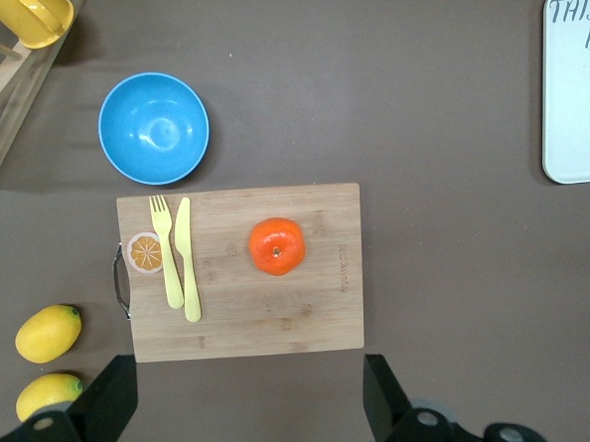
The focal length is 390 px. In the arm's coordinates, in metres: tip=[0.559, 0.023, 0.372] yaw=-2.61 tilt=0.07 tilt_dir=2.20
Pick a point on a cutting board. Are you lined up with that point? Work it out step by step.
Cutting board: at (257, 313)
Where the gripper would land: (265, 226)
Offset right in the image ≈ -0.016 m
Offset up in the image ≈ -0.131 m
Image right, in the arm's axes = (cos(yaw), sin(yaw)) = (cos(-2.61), sin(-2.61)) = (-0.862, -0.507)
Image up, in the arm's axes = (-sin(yaw), cos(yaw)) = (0.507, -0.862)
Move = offset right × image right + offset up × image up = -0.016 × (-0.862, -0.507) + (-0.131) × (0.507, -0.862) = (-0.053, 0.121) m
New position = tip + move = (0.559, 0.023) + (-0.053, 0.121) = (0.506, 0.144) m
Distance to move = √((-0.053)² + 0.121²) = 0.132 m
Lined up (within 0.02 m)? 0.132 ≥ 0.02, so no
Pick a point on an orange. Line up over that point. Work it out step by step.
Orange: at (275, 245)
Where the gripper would land: (265, 226)
Offset right in the image ≈ 0.012 m
Offset up in the image ≈ -0.022 m
Image right, in the arm's axes = (cos(yaw), sin(yaw)) = (cos(-2.61), sin(-2.61)) = (-0.862, -0.507)
Image up, in the arm's axes = (-sin(yaw), cos(yaw)) = (0.507, -0.862)
Move = offset right × image right + offset up × image up = 0.012 × (-0.862, -0.507) + (-0.022) × (0.507, -0.862) = (-0.021, 0.013) m
New position = tip + move = (0.559, 0.023) + (-0.021, 0.013) = (0.538, 0.036) m
Distance to move = √((-0.021)² + 0.013²) = 0.025 m
Already lined up (within 0.02 m)? 0.025 ≥ 0.02, so no
